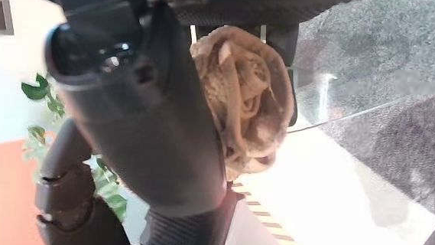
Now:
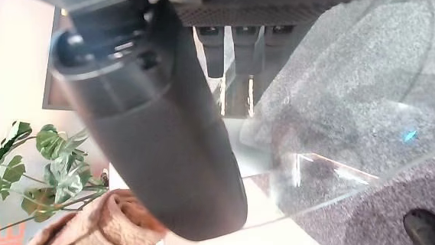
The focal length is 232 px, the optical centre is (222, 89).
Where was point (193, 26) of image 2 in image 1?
on the gripper
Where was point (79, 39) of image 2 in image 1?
on the gripper
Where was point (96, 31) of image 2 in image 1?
moved
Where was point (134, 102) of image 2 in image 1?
on the gripper
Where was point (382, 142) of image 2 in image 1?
out of view
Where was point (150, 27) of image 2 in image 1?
on the gripper
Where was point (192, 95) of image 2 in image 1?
on the gripper
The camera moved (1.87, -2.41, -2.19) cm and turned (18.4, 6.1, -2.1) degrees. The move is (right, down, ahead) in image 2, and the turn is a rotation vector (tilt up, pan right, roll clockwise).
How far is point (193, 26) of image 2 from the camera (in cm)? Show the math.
In image 1: it moves with the camera, so can't triangulate
Estimated depth ≈ 8.1 cm
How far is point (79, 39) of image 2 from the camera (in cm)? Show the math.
In image 1: it moves with the camera, so can't triangulate
Estimated depth ≈ 6.4 cm
